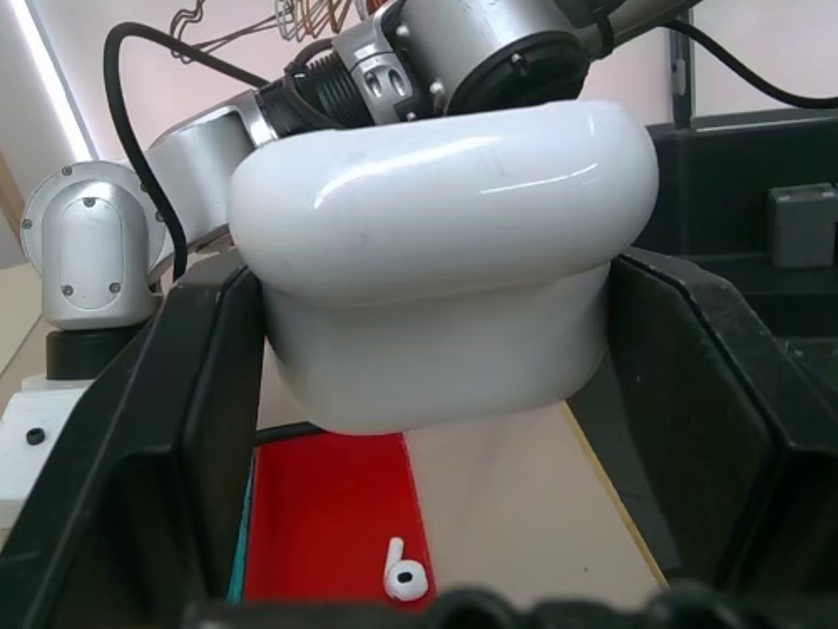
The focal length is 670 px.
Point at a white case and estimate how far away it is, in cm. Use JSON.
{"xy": [444, 265], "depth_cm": 7.9}
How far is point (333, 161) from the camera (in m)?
0.080
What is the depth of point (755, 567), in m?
0.065
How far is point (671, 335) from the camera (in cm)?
7.7
